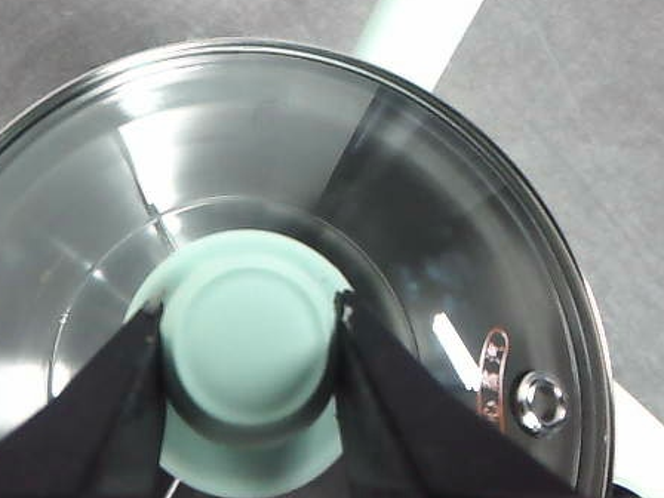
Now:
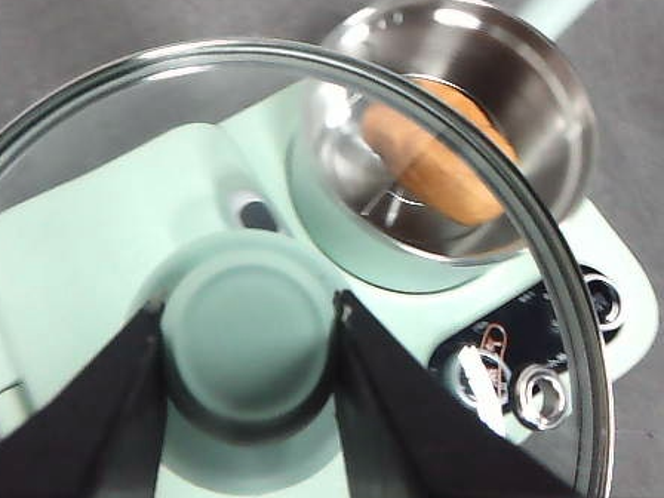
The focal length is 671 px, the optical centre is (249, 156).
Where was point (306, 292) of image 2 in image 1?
moved
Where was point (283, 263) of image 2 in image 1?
moved
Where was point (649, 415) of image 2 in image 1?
out of view
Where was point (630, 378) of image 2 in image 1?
out of view
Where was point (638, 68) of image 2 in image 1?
[584, 44]
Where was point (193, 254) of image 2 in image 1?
moved
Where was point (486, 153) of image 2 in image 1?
moved
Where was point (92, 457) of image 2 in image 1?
on the gripper
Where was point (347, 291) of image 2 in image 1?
on the gripper
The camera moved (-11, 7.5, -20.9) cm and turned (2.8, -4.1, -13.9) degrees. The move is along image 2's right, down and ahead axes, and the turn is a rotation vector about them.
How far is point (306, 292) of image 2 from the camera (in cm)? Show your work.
Same point in image 1: it moved, so can't triangulate
Depth ≈ 11.3 cm
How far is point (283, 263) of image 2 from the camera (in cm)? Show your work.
Same point in image 1: it moved, so can't triangulate
Depth ≈ 11.5 cm
